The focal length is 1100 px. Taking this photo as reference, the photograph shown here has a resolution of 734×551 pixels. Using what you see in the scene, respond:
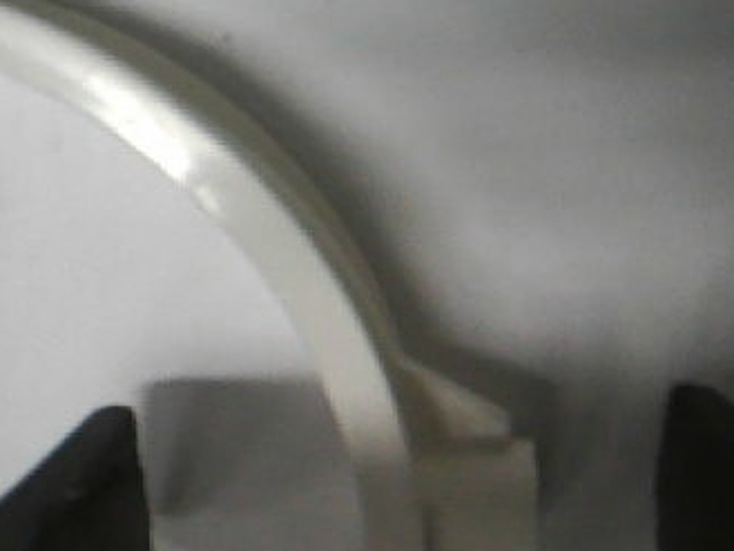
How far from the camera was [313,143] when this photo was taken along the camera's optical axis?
127mm

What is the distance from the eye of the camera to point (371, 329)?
116 mm

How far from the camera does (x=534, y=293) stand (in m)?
0.13

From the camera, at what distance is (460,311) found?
0.13 m

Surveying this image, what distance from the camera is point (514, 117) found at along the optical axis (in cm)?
12.5

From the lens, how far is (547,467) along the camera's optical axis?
134mm

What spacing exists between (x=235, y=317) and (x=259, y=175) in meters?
0.03

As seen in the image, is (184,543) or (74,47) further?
(184,543)

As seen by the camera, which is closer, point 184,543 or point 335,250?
point 335,250

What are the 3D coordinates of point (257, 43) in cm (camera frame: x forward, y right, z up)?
(12.5, -1.3, 2.7)

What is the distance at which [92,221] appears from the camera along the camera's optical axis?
13.1 cm

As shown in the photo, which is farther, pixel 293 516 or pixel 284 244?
pixel 293 516

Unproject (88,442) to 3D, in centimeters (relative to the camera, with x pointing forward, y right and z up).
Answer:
(10.5, -2.6, -1.5)

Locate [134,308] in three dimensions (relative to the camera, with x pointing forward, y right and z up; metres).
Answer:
(0.133, -0.028, -0.004)

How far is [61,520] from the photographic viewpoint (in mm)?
91

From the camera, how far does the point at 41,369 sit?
0.14 m

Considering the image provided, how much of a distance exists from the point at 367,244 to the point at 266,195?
0.073 ft

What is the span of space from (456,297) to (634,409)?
0.99 inches

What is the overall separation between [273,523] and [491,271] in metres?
0.04

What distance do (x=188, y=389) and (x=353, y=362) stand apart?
30mm

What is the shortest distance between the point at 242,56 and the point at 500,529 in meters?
0.06
